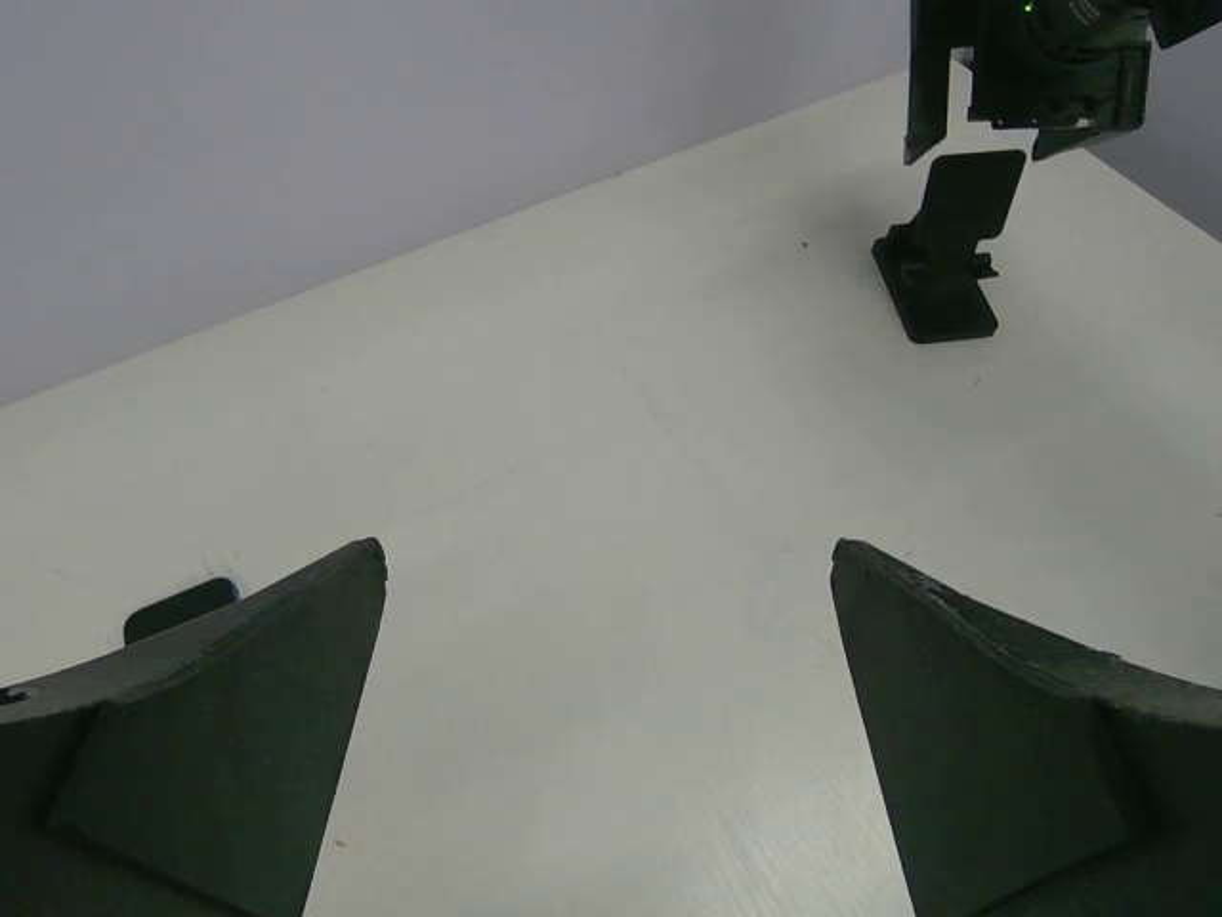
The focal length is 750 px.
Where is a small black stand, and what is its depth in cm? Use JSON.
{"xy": [930, 266], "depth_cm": 57.5}
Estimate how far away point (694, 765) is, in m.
0.428
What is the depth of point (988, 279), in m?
0.614
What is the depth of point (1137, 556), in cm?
48.2
